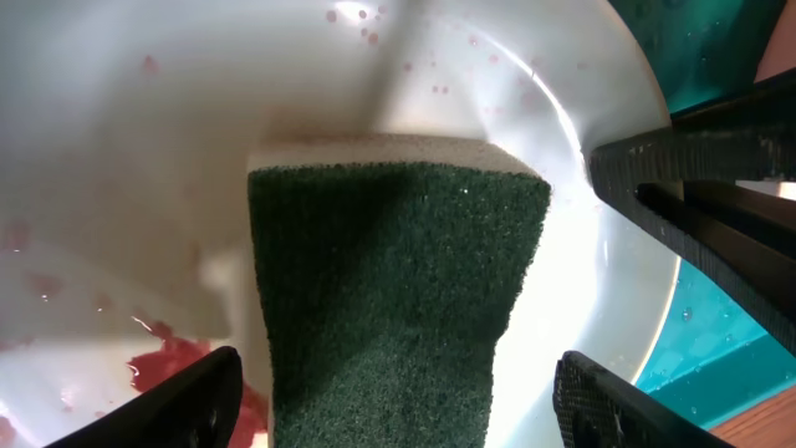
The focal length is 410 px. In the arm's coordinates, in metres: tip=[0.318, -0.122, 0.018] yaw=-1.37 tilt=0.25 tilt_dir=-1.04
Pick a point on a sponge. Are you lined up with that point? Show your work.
Sponge: at (398, 299)
Spot straight below the gripper: (394, 368)
Gap right in the image ≈ -0.001 m
Gap up in the image ≈ 0.024 m
Image right, in the arm's axes = (cos(yaw), sin(yaw)) = (cos(-1.37), sin(-1.37)) = (0.199, -0.980)
Image up, in the arm's axes = (-sin(yaw), cos(yaw)) = (0.980, 0.199)
Move = gap right × image right + gap up × image up = -0.001 × (0.199, -0.980) + 0.024 × (0.980, 0.199) = (0.023, 0.006) m
Target = tip + move = (0.318, -0.122) + (0.023, 0.006) = (0.341, -0.116) m
Distance to move = √(0.023² + 0.006²) = 0.024 m
Lined up (within 0.02 m)? 0.024 ≥ 0.02, so no
